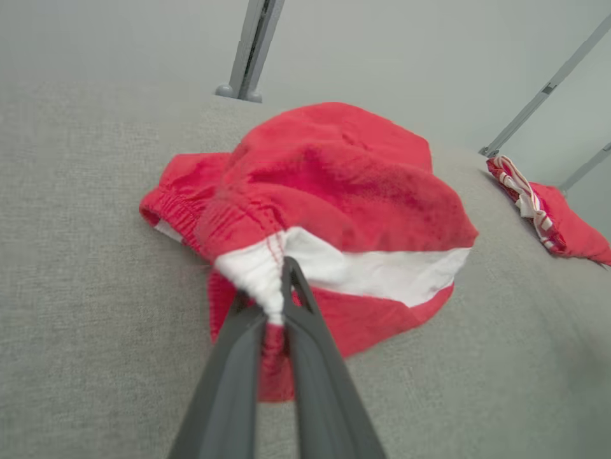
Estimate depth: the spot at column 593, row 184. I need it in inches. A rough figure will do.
~45 in
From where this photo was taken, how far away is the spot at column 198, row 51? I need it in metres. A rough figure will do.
~0.65 m
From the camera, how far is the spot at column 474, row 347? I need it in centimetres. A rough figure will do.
~27 cm
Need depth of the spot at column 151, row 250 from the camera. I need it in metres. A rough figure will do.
~0.20 m
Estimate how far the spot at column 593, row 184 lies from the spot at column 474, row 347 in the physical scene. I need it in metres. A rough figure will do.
~1.25 m
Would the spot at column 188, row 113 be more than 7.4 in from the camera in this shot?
yes
